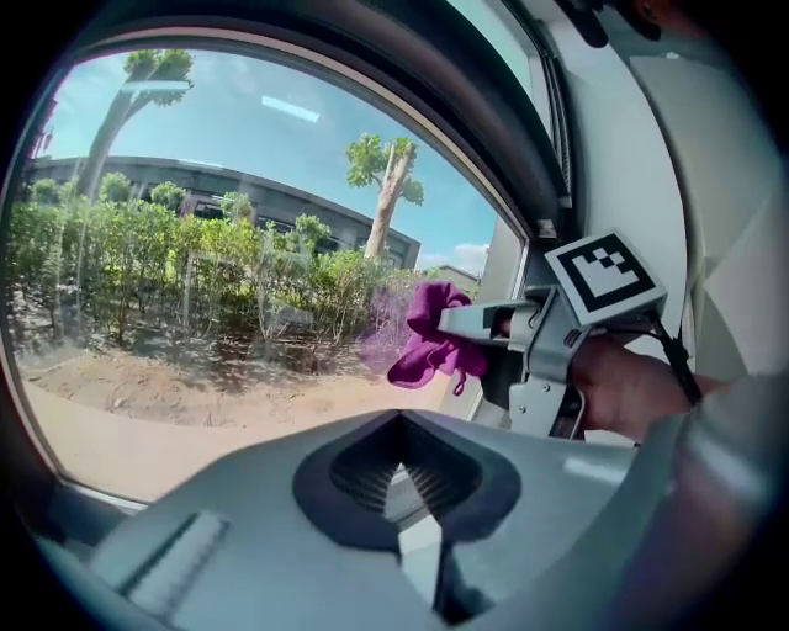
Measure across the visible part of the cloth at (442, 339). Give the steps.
Physical size ≈ 8.7 cm
Edge pixels: (410, 329), (485, 354)
Apparent size = sqrt((485 - 410)^2 + (354 - 329)^2) = 79 px
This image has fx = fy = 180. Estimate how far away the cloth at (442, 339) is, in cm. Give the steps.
Depth = focal length * physical size / apparent size = 180 * 8.7 / 79 = 19.8 cm
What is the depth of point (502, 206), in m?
0.294
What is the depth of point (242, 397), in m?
0.590
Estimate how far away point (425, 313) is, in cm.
19.5
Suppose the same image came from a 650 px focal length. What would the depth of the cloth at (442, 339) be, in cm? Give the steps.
Depth = focal length * physical size / apparent size = 650 * 8.7 / 79 = 71.6 cm
